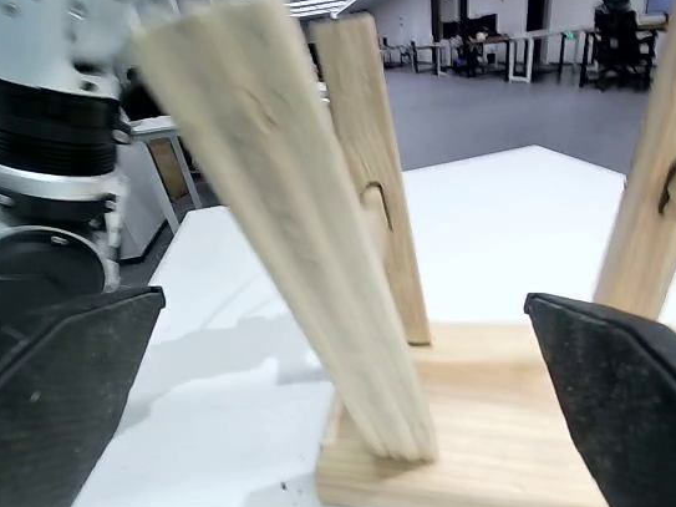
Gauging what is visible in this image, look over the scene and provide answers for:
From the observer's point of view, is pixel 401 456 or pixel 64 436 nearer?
pixel 64 436

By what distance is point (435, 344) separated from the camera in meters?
0.285

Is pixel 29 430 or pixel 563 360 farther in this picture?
pixel 563 360

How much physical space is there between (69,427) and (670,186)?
0.726ft

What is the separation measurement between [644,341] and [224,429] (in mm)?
265

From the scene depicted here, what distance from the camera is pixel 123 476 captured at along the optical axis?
0.240 metres

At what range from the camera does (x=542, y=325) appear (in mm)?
89

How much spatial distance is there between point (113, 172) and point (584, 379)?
277 millimetres

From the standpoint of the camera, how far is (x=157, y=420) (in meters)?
0.278

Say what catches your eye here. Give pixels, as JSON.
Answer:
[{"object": "legs", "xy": [289, 203]}]

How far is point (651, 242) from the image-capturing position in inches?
6.82

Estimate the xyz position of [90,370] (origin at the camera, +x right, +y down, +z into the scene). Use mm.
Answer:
(-46, 22, 70)

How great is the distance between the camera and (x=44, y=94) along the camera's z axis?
0.211 m

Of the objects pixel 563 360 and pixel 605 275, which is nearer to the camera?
pixel 563 360

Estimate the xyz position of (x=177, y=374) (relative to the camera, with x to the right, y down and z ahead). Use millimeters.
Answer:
(-136, 103, 320)

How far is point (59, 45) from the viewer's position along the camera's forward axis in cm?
20.7

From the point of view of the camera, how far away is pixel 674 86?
0.145 metres
